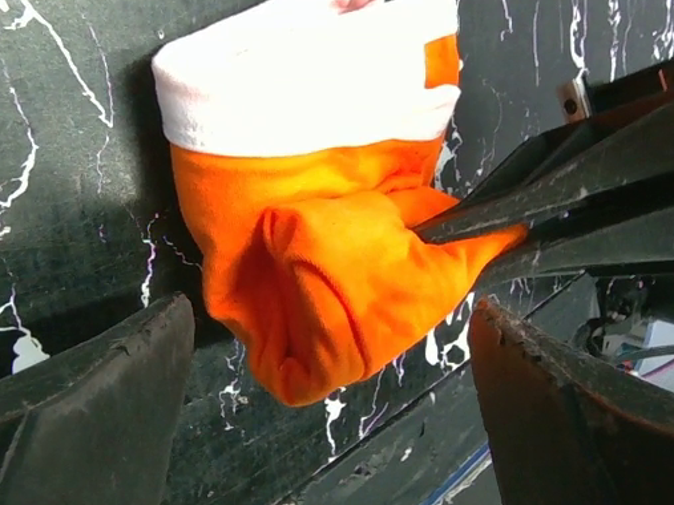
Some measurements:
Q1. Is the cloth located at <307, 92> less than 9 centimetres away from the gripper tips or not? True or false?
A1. true

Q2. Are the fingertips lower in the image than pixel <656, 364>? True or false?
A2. False.

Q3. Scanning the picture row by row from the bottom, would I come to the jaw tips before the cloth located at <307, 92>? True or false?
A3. True.

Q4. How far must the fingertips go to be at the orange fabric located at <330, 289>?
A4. Estimated at 0.007 metres.

